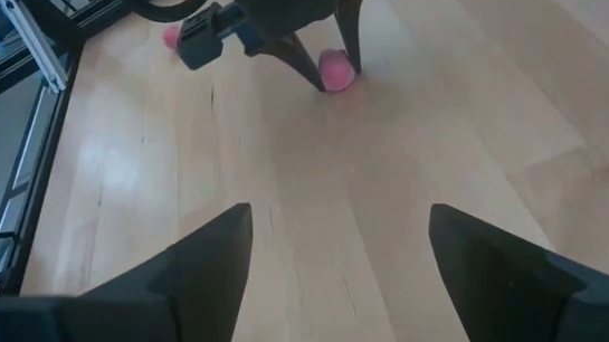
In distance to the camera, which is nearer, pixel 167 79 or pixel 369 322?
pixel 369 322

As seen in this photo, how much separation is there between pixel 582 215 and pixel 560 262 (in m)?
0.14

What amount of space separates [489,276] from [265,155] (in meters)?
0.23

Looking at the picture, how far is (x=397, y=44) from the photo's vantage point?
29.2 cm

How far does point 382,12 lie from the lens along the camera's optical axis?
31.7cm

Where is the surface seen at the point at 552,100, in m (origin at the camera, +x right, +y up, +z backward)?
(0.150, 0.043, -0.216)

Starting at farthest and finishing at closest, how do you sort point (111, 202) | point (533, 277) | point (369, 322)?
point (111, 202)
point (369, 322)
point (533, 277)

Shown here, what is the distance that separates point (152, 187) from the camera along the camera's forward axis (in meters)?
0.33

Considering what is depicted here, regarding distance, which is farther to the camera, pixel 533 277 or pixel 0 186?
pixel 0 186

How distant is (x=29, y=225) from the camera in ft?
1.24

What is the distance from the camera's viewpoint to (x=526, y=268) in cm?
6.8

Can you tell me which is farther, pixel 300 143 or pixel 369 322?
pixel 300 143

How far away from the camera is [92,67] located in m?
0.51

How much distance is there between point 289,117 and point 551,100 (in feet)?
0.60

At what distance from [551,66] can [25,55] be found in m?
0.73

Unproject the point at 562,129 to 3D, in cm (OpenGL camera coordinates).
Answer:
(14.8, 2.4, -20.5)

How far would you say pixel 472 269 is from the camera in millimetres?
85

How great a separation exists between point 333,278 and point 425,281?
0.05m

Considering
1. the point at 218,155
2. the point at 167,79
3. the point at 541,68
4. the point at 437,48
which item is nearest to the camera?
the point at 541,68

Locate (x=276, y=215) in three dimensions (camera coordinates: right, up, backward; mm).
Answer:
(-20, -31, -258)

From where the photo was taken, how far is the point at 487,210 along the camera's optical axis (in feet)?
0.66

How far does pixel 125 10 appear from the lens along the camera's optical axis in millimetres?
548

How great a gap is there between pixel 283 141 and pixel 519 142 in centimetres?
16.4
